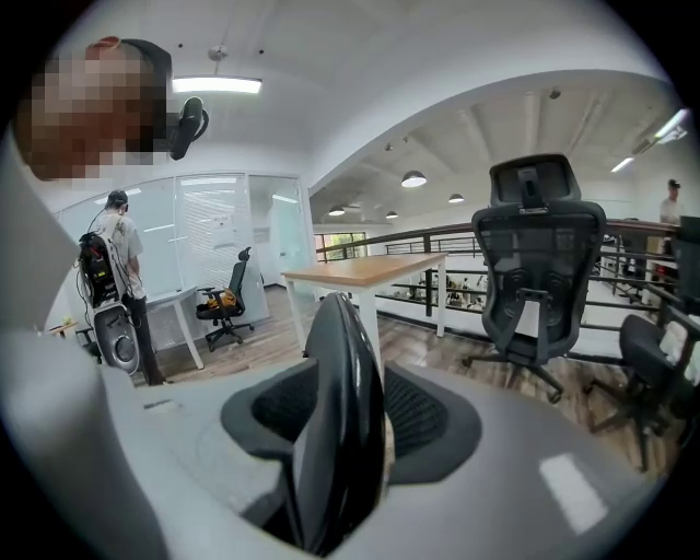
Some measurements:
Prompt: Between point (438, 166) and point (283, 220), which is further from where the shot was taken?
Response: Point (438, 166)

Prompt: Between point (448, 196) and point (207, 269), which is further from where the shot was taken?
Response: Point (448, 196)

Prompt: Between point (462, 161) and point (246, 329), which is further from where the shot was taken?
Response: Point (462, 161)

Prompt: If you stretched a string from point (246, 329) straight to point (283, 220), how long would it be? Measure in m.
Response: 2.30 m

